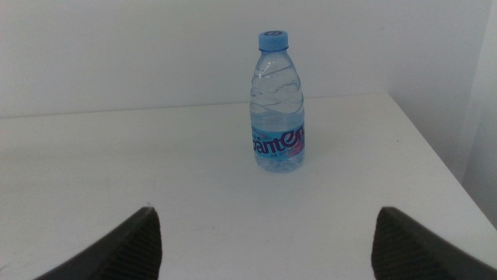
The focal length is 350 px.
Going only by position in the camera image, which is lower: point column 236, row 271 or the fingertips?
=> Point column 236, row 271
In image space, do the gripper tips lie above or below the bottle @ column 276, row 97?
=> Below
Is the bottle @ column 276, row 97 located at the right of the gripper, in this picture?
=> Yes
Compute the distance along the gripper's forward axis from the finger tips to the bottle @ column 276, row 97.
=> 281 millimetres
